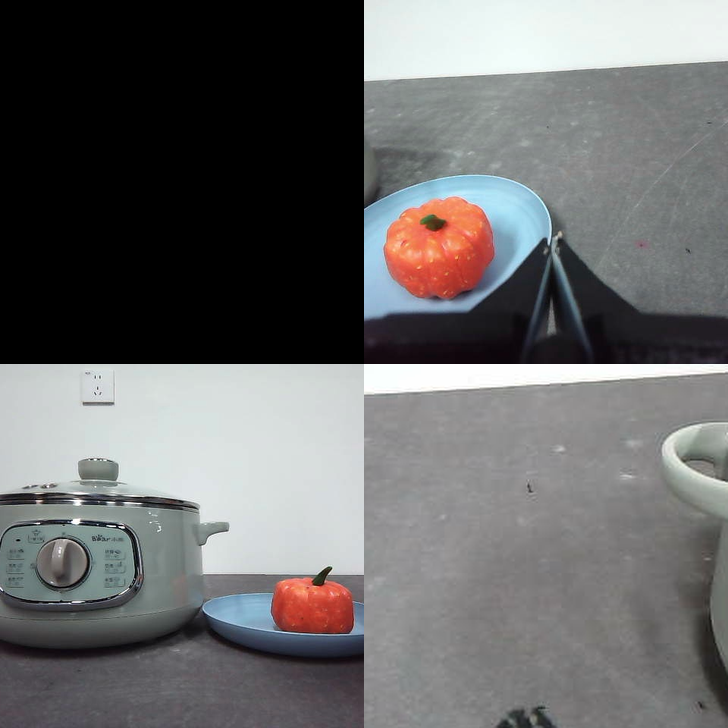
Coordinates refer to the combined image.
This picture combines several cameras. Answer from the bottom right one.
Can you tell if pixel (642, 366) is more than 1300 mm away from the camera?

nope

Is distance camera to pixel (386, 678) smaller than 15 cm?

nope

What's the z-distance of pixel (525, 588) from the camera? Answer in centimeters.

It's 39.0 cm away.

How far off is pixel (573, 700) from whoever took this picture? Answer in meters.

It's about 0.303 m away.

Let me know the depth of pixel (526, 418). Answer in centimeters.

That's 66.2 cm.

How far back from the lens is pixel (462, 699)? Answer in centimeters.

30.7 cm or so.

